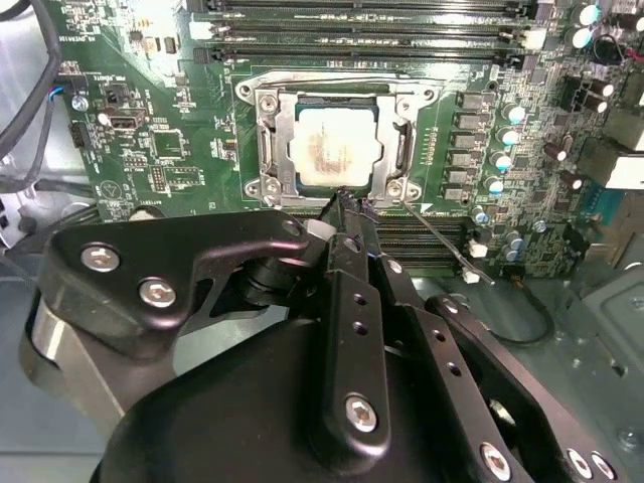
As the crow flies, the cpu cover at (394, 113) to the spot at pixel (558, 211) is 121mm.
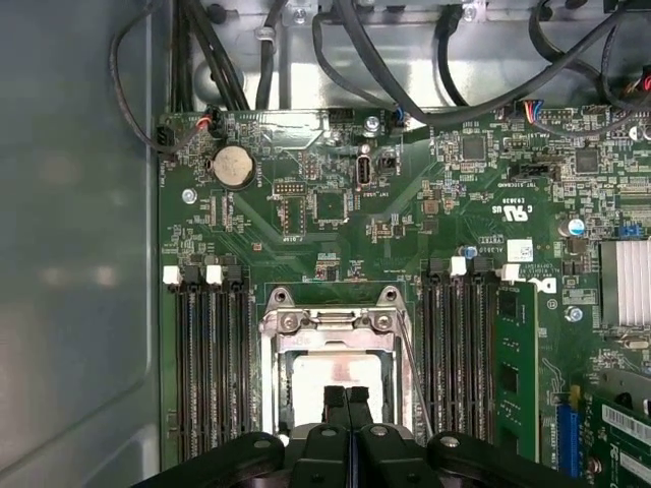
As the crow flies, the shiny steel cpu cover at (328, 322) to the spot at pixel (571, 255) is 128mm.
